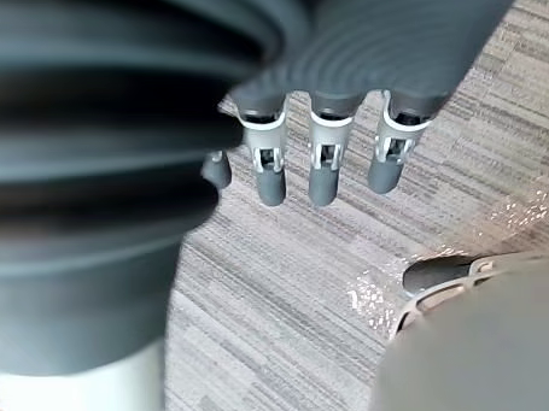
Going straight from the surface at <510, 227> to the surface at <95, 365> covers 567 mm.
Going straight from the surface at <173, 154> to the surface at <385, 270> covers 526 mm.
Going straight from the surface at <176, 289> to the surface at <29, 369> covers 601 mm.
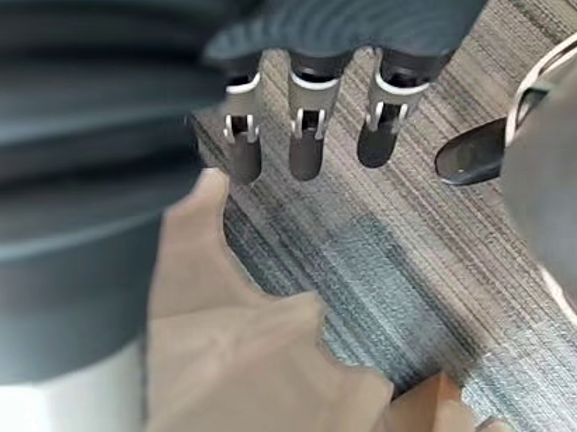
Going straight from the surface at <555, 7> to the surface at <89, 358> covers 650 mm.
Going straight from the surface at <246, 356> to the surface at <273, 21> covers 268 mm.
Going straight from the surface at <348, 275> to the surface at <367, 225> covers 79 mm.
